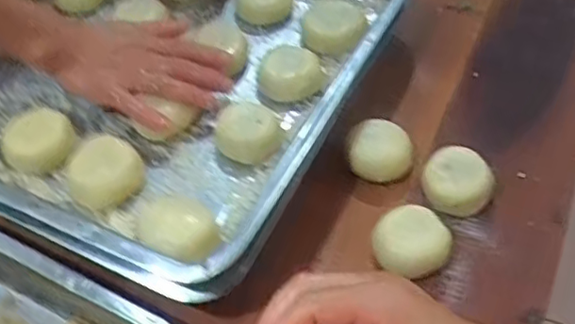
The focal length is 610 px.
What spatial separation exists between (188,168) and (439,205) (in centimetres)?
20.3

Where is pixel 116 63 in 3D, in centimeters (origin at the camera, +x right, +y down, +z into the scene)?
(-14.3, -8.3, 51.4)

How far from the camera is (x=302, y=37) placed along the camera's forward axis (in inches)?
23.45

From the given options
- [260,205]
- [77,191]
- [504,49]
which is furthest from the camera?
[504,49]

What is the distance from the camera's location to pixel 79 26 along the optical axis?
0.514 metres

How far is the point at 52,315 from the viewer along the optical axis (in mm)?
437

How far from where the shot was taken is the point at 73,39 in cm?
51.2

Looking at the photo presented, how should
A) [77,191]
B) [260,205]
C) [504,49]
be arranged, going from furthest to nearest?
[504,49], [77,191], [260,205]

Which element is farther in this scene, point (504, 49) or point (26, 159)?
point (504, 49)

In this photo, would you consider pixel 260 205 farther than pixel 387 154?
No

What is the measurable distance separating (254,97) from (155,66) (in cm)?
9.2

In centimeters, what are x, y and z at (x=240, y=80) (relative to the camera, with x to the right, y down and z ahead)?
(-4.3, -7.6, 57.0)

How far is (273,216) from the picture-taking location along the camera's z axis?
0.419 meters

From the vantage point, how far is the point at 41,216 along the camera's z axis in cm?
42.5

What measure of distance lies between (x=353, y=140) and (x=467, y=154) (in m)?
0.093

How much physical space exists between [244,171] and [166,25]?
0.150m

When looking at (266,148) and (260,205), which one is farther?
(266,148)

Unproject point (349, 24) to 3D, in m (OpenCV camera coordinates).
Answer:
(0.058, -0.131, 0.581)

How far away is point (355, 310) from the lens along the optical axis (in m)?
0.302

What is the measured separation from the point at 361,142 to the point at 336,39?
0.119 meters

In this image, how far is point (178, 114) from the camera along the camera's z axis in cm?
50.9

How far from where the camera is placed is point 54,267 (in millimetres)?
419

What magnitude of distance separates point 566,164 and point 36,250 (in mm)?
788
